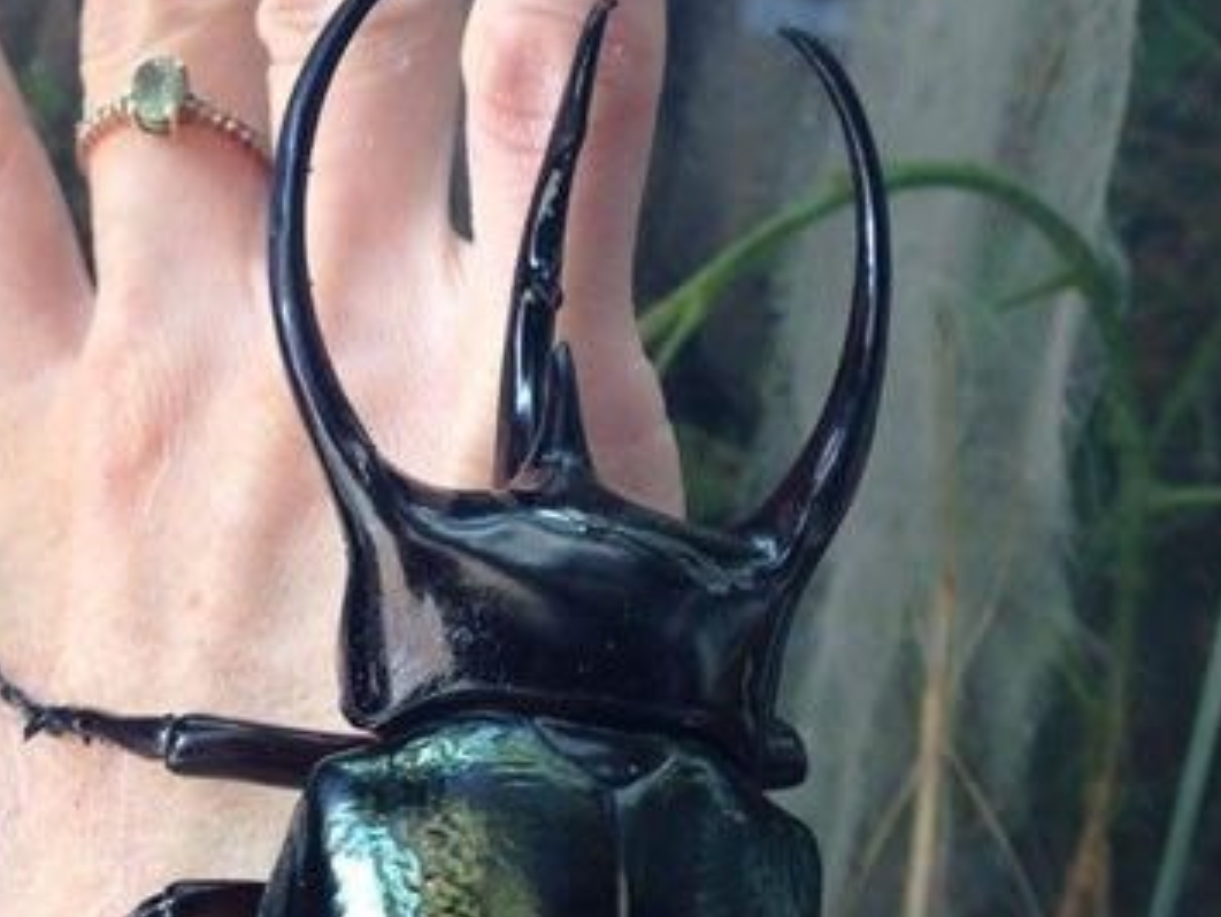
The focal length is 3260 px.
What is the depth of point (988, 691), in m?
0.40
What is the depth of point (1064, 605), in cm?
40.3
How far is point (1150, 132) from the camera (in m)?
0.38
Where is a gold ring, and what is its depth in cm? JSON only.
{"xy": [163, 112], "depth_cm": 34.6}
